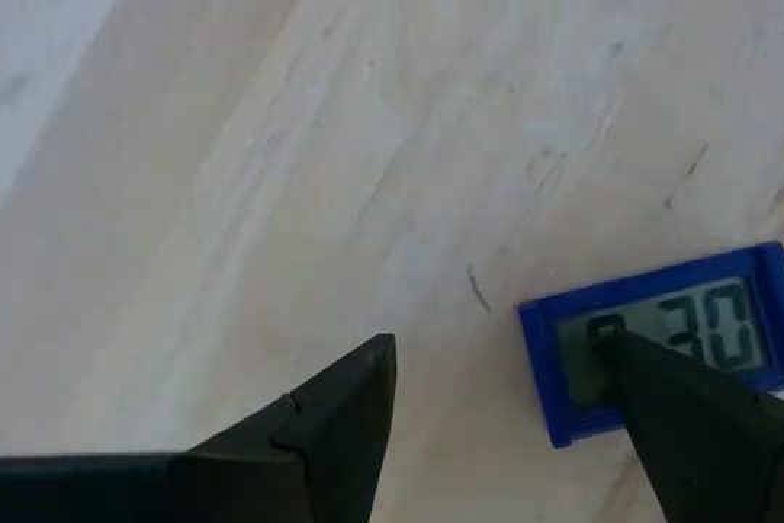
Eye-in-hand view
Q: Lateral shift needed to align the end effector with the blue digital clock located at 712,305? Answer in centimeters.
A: Should be 5.0 cm to the right.
